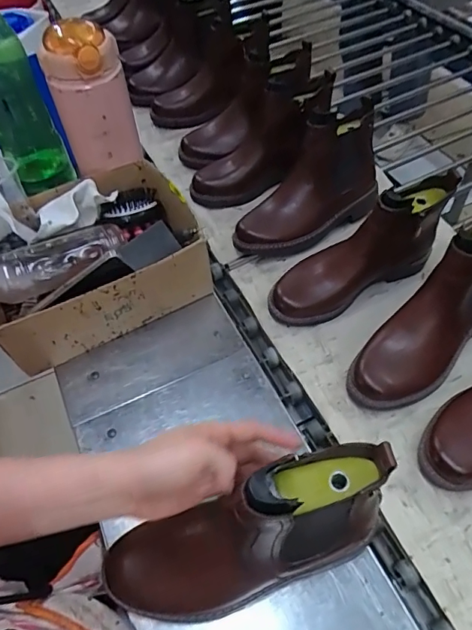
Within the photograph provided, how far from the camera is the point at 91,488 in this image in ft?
1.104

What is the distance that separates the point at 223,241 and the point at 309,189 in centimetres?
15.6

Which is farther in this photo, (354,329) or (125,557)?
(354,329)

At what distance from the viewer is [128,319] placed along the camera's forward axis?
0.597 metres

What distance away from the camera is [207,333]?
2.018ft

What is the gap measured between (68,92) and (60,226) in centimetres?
16.3

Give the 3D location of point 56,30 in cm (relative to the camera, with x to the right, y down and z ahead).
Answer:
(-21.2, -33.6, 56.3)

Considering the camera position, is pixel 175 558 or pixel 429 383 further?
pixel 429 383

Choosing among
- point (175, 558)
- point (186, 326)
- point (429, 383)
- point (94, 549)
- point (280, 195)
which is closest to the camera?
point (175, 558)

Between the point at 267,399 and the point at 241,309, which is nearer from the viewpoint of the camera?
the point at 267,399

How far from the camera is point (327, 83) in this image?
72.4 centimetres

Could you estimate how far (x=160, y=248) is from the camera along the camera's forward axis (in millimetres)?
562

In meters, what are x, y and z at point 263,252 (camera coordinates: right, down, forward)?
(0.042, -0.094, 0.724)

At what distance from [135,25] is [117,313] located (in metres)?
0.908

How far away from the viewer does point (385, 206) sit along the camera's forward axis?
557 millimetres

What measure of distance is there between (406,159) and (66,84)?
57.7 cm

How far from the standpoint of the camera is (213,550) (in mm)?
419

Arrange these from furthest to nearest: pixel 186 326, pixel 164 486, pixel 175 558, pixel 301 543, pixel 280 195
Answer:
pixel 280 195
pixel 186 326
pixel 175 558
pixel 301 543
pixel 164 486

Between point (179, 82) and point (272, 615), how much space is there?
93.1cm

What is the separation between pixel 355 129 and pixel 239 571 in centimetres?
58.7

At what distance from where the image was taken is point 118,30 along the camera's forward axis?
116.4cm

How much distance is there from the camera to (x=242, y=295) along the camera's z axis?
2.249 feet

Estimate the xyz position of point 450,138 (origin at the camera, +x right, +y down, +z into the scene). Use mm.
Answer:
(405, -333, 898)
